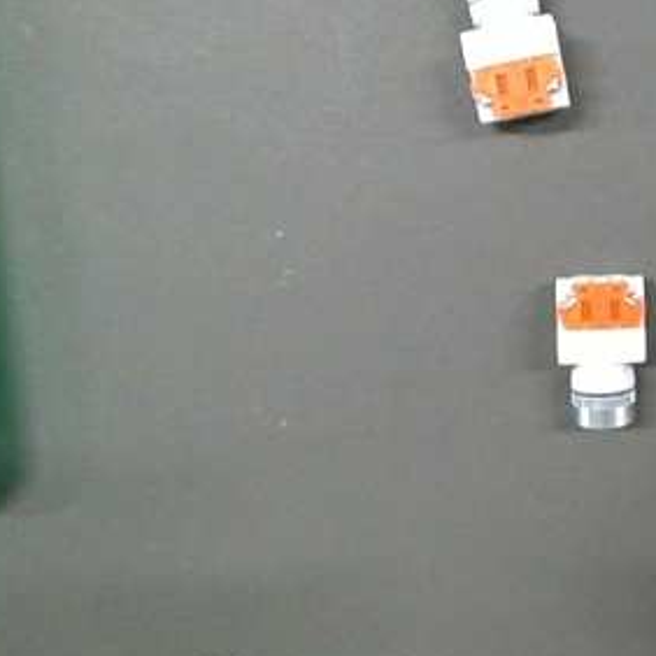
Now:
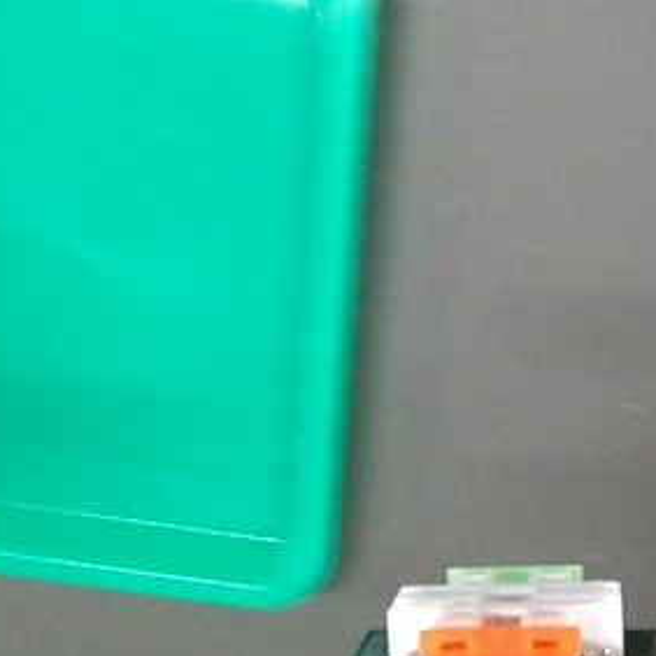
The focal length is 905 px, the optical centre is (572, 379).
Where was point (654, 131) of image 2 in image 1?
out of view
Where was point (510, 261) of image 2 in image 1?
[109, 79]
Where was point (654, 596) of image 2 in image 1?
[360, 461]
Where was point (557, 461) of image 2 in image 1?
[213, 309]
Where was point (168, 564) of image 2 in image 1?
out of view
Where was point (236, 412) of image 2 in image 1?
out of view
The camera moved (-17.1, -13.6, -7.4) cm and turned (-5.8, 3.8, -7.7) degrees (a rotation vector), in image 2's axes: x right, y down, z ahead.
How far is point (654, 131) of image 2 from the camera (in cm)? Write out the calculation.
Same point in image 1: out of view, so can't triangulate
Depth by eye ≈ 40.7 cm
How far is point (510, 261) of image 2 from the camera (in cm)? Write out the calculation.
Same point in image 1: (109, 79)
Lens distortion: small
Without the rotation = (109, 79) rotated by (5.8, -3.8, 7.7) degrees = (63, -110)
Parallax in x = 63 - 510 = -447 px
Pixels from centre = 63 - 572 = -509 px
Depth = (focal length · move right - pixels from centre · move ahead) / parallax = (905 · (-17.1) - (-509) · (-7.4)) / (-447) = (-15475.5 - 3766.6) / (-447) = -19242.1 / (-447) = 43.0 cm
